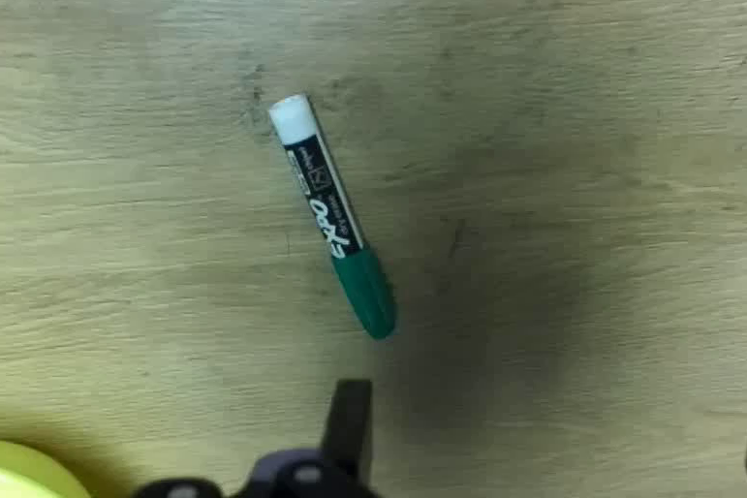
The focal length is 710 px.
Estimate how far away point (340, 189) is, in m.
0.341
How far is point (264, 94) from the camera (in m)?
0.323
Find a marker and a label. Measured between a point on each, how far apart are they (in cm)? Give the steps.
Marker: pixel (363, 281), depth ≈ 36.3 cm
Label: pixel (307, 157), depth ≈ 32.7 cm
Difference in the image plane ≈ 5.9 cm
Depth difference = 36.3 − 32.7 = 3.6 cm
Distance = √(difference in the image plane² + depth difference²) = √(5.9² + 3.6²) = 6.9 cm
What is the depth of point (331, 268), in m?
0.366
